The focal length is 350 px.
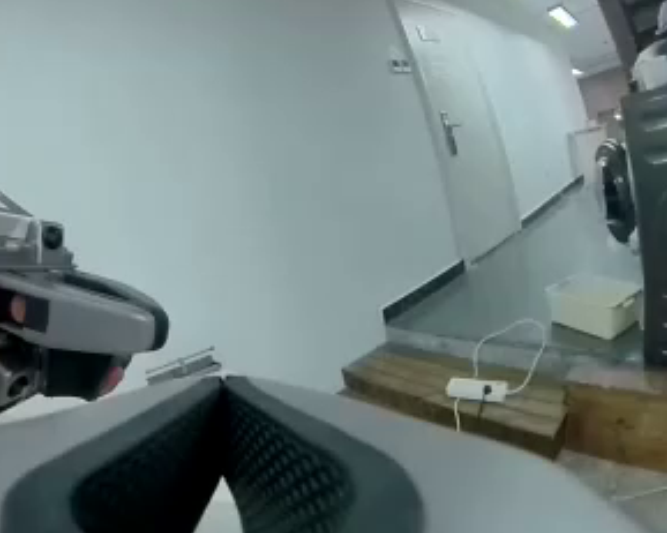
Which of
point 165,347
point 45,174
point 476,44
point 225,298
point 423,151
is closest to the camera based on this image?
point 45,174

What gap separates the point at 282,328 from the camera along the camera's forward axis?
1611 millimetres

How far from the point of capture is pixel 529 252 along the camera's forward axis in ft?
8.737

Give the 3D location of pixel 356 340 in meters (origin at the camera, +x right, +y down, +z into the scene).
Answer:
(0.129, 0.396, 1.925)

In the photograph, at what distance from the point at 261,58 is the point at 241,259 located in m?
1.024

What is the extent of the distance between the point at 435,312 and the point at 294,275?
90.8 centimetres

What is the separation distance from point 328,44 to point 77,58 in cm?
141.1

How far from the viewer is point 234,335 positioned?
1448 mm

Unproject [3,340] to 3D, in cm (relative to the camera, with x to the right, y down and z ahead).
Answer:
(-19.4, 5.4, 15.0)

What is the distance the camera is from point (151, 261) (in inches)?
47.47

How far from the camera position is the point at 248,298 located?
1488 mm

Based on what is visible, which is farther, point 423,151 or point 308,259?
point 423,151

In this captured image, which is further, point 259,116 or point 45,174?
point 259,116

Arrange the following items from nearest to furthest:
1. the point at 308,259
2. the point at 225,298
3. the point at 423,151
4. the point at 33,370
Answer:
the point at 33,370 < the point at 225,298 < the point at 308,259 < the point at 423,151

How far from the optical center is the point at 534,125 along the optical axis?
3.786 meters

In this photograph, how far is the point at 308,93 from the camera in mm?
1715

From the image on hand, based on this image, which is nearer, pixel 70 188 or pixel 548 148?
pixel 70 188

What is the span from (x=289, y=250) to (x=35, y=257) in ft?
4.807

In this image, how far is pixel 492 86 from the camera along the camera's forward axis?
10.426 ft

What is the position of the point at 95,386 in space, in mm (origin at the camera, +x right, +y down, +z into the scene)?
(-154, 88, 196)

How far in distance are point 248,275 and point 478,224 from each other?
204.1cm

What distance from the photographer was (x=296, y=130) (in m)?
1.660

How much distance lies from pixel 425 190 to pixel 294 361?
141.0cm
